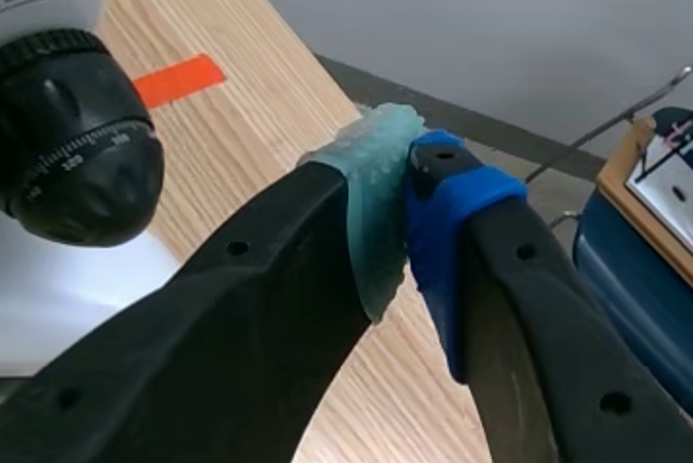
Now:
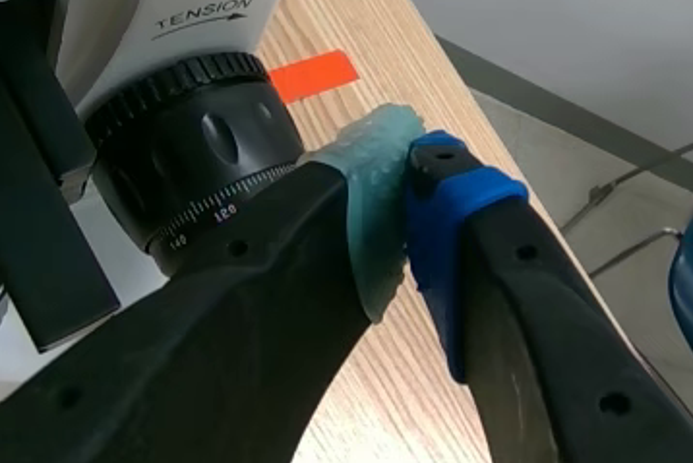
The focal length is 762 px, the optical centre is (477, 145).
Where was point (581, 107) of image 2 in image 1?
[480, 113]
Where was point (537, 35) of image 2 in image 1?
[426, 48]
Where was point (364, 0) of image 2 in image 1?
[226, 9]
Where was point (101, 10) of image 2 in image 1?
out of view
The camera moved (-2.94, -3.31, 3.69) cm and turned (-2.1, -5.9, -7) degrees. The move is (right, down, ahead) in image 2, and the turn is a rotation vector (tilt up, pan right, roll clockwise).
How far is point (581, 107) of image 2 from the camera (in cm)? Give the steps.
Same point in image 1: (480, 113)
Lens distortion: small
Corrected for the turn = (480, 113) rotated by (2.1, 5.9, 7) degrees = (564, 90)
Shift in x = 564 - 581 = -17 px
Pixels from centre = 564 - 477 = 87 px
Depth = (focal length * move right - pixels from centre * move ahead) / shift = (762 * (-2.94) - 87 * 3.69) / (-17) = (-2240.28 - 321.03) / (-17) = -2561.31 / (-17) = 150.7 cm
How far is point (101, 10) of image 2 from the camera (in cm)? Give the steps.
Same point in image 1: out of view, so can't triangulate
Estimated depth: about 16.8 cm
